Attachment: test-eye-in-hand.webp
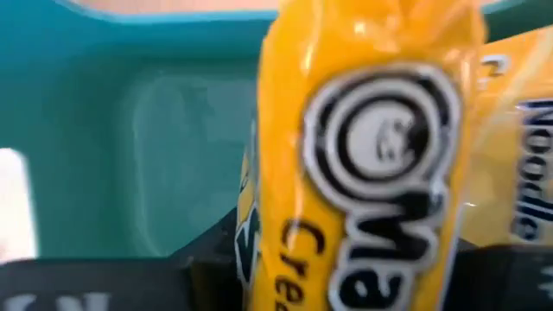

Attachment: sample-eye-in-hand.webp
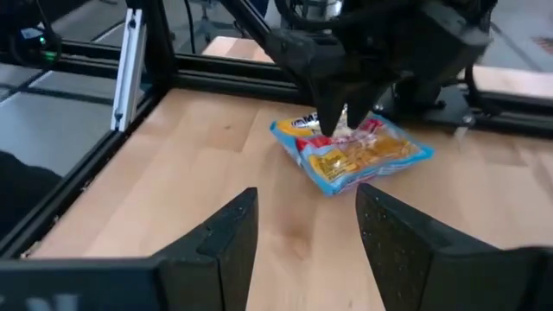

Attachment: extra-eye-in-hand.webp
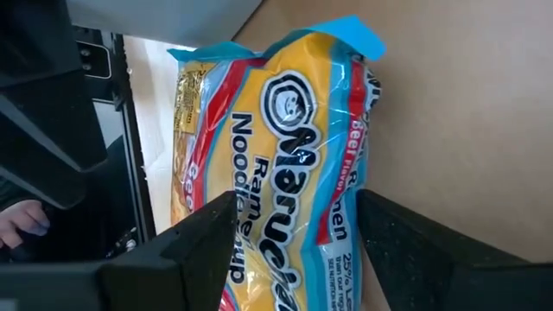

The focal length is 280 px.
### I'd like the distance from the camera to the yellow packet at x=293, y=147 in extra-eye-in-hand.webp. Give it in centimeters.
approximately 8.9 cm

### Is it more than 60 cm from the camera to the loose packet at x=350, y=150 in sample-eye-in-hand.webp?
no

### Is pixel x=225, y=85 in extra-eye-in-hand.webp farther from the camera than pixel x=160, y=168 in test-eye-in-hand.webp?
no

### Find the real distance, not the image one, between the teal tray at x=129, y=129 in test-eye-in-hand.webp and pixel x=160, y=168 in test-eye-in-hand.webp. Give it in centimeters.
approximately 2.6 cm

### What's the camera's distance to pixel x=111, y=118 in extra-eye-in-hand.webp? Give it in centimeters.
approximately 27.9 cm

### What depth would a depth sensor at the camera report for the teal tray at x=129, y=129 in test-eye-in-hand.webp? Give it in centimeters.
approximately 15.0 cm

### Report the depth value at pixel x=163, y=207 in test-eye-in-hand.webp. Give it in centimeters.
approximately 15.5 cm

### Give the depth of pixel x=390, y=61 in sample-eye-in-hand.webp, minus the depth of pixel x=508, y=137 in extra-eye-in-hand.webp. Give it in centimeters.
14.7 cm

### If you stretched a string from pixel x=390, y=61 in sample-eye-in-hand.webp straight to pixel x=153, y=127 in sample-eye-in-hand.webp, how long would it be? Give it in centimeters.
approximately 28.0 cm

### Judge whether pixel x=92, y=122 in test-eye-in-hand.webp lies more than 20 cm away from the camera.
no

